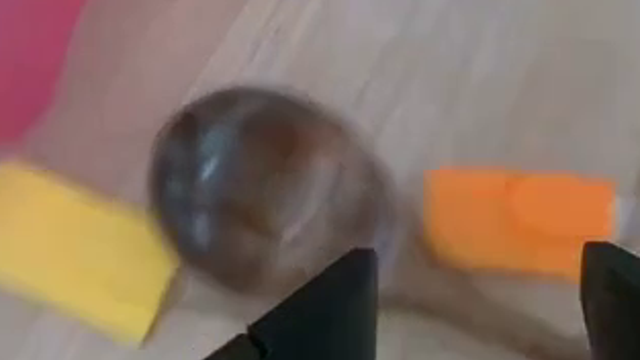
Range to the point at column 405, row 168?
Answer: 21.0 centimeters.
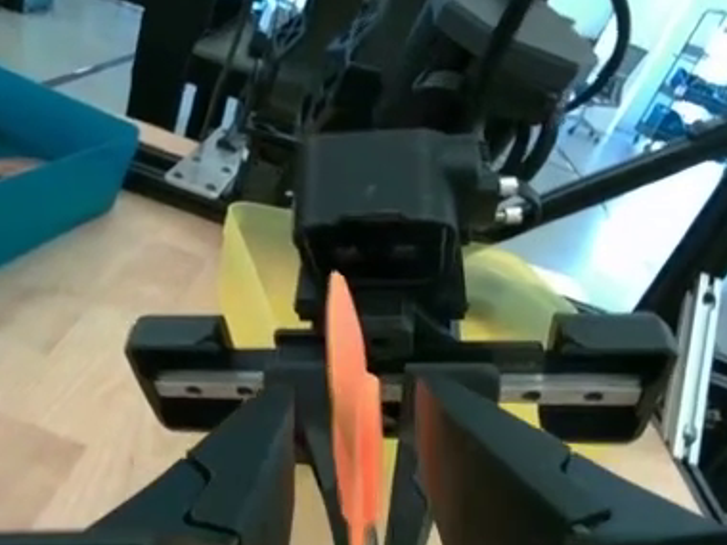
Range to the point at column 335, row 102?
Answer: 29.6 centimeters.
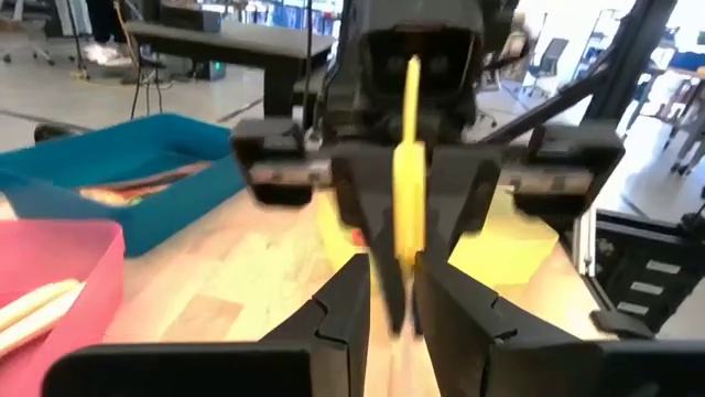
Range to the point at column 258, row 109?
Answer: 363.9 centimeters.
